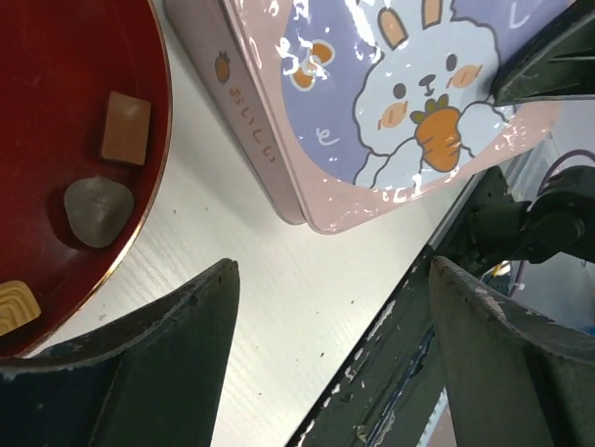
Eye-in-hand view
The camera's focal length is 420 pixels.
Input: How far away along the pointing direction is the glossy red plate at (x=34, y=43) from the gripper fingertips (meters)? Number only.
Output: 0.121
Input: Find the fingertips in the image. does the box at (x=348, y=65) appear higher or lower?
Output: higher
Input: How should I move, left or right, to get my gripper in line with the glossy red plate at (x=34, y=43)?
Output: left
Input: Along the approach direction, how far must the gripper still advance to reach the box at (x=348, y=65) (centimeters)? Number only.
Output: 10.6
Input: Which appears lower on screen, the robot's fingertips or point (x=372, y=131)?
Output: the robot's fingertips
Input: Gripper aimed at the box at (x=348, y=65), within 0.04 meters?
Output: yes
